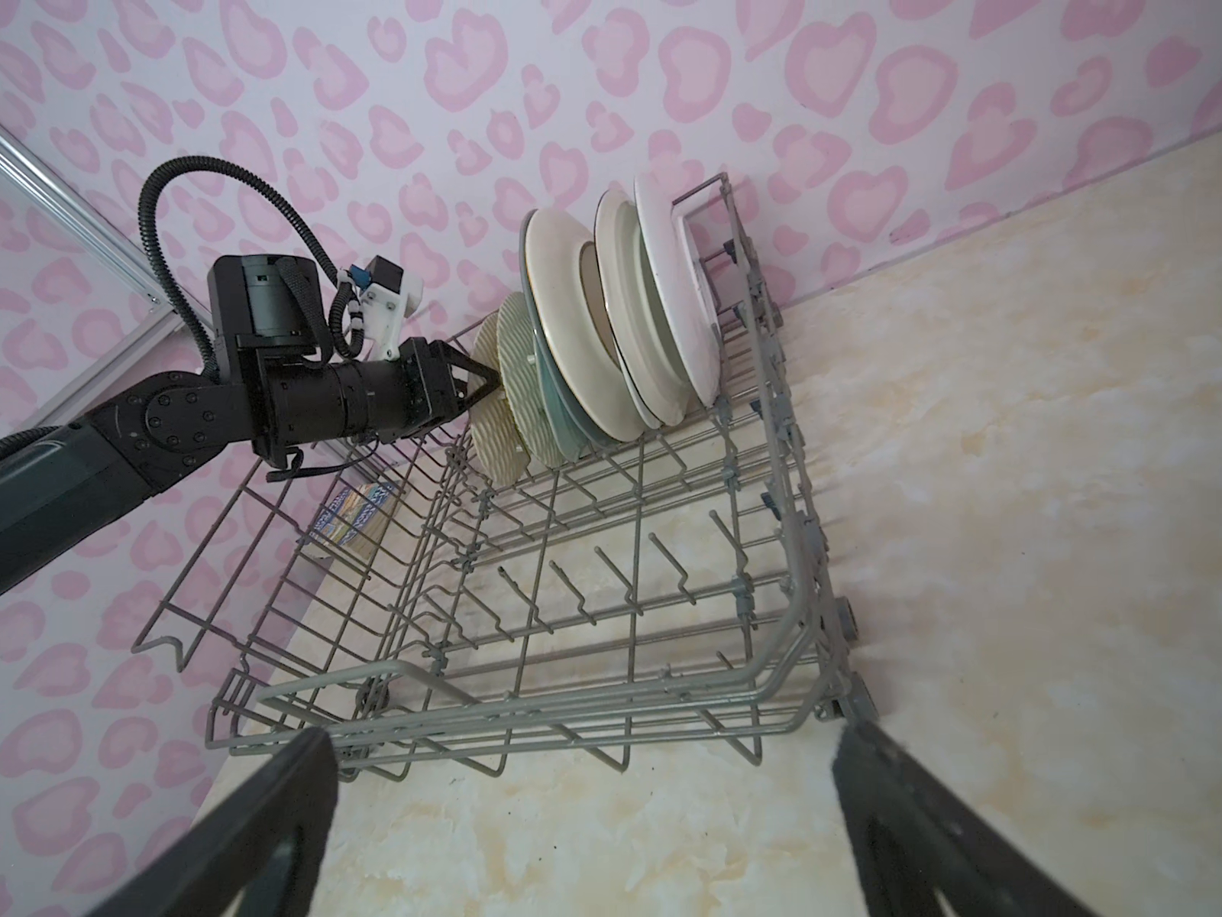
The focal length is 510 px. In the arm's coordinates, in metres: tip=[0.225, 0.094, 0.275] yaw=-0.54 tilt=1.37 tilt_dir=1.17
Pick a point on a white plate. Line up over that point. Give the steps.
White plate: at (689, 313)
Spot straight below the gripper: below the picture
Offset right in the picture ≈ 0.031 m
Offset up in the picture ≈ 0.328 m
Picture right, in the arm's axes = (cos(yaw), sin(yaw)) = (cos(-0.54), sin(-0.54)) = (0.858, -0.514)
Picture up, in the arm's axes = (-sin(yaw), cos(yaw)) = (0.514, 0.858)
Move = offset right · picture right + offset up · picture up = 0.031 · (0.858, -0.514) + 0.328 · (0.514, 0.858) = (0.195, 0.265) m
New position = tip + move = (0.225, 0.094) + (0.195, 0.265) = (0.420, 0.359) m
Length of the move = √(0.195² + 0.265²) = 0.329 m
Already lined up (within 0.02 m)? 0.329 ≥ 0.02, so no
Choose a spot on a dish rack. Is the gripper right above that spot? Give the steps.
Dish rack: at (608, 606)
Spot straight below the gripper: below the picture
Offset right in the picture ≈ -0.137 m
Offset up in the picture ≈ 0.231 m
Picture right, in the arm's axes = (cos(yaw), sin(yaw)) = (cos(-0.54), sin(-0.54)) = (0.858, -0.514)
Picture up, in the arm's axes = (-sin(yaw), cos(yaw)) = (0.514, 0.858)
Move = offset right · picture right + offset up · picture up = -0.137 · (0.858, -0.514) + 0.231 · (0.514, 0.858) = (0.001, 0.269) m
New position = tip + move = (0.225, 0.094) + (0.001, 0.269) = (0.226, 0.363) m
Length of the move = √(0.001² + 0.269²) = 0.269 m
Lined up (within 0.02 m)? 0.269 ≥ 0.02, so no
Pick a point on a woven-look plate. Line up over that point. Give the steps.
Woven-look plate: at (516, 329)
Spot straight below the gripper: below the picture
Offset right in the picture ≈ -0.111 m
Offset up in the picture ≈ 0.390 m
Picture right, in the arm's axes = (cos(yaw), sin(yaw)) = (cos(-0.54), sin(-0.54)) = (0.858, -0.514)
Picture up, in the arm's axes = (-sin(yaw), cos(yaw)) = (0.514, 0.858)
Move = offset right · picture right + offset up · picture up = -0.111 · (0.858, -0.514) + 0.390 · (0.514, 0.858) = (0.105, 0.392) m
New position = tip + move = (0.225, 0.094) + (0.105, 0.392) = (0.330, 0.486) m
Length of the move = √(0.105² + 0.392²) = 0.406 m
Already lined up (within 0.02 m)? 0.406 ≥ 0.02, so no
